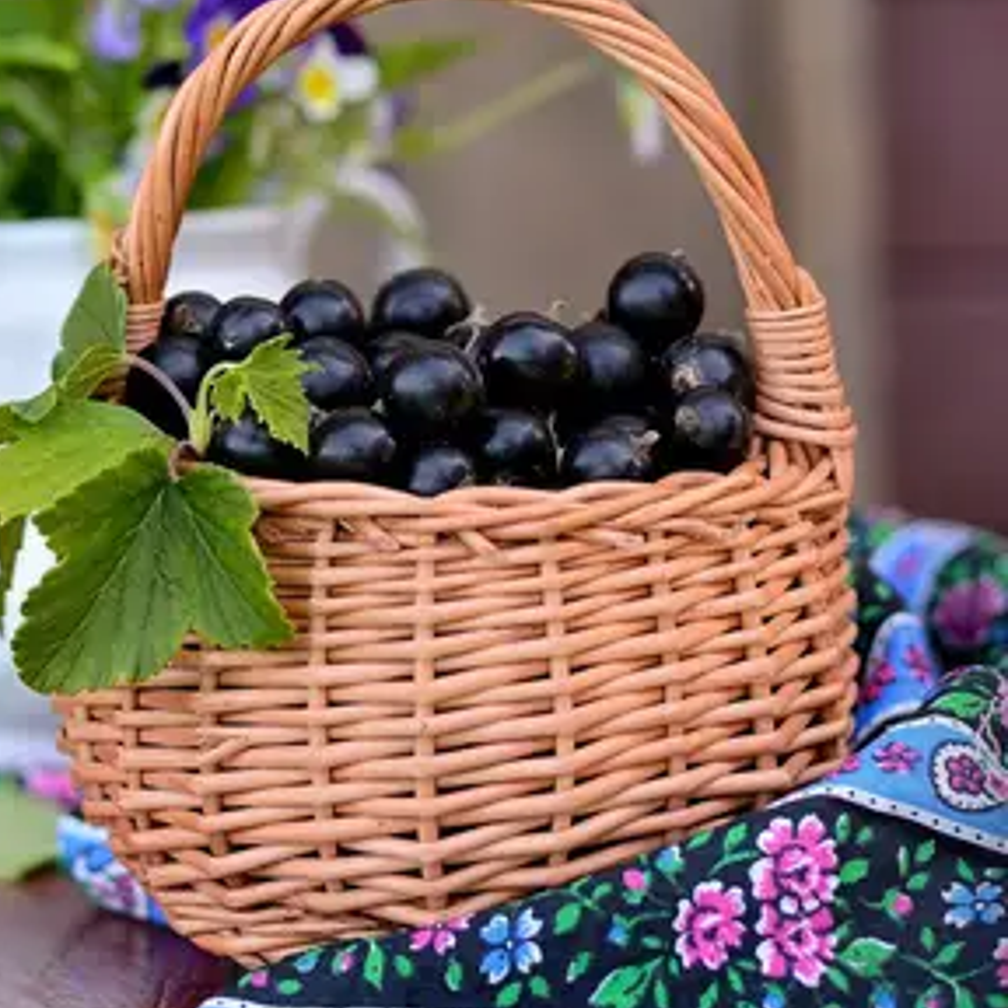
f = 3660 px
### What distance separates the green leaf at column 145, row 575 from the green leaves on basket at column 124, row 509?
Looks like 0.009 meters.

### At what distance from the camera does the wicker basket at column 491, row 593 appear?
It's 0.451 meters away.

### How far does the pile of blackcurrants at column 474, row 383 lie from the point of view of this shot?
The camera is 0.464 meters from the pile of blackcurrants at column 474, row 383.

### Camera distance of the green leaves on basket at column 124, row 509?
About 0.455 meters from the camera.

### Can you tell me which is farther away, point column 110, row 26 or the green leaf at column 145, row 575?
The more distant is point column 110, row 26.

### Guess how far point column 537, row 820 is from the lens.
Close to 0.456 meters.

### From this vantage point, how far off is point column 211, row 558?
Estimated at 0.447 meters.

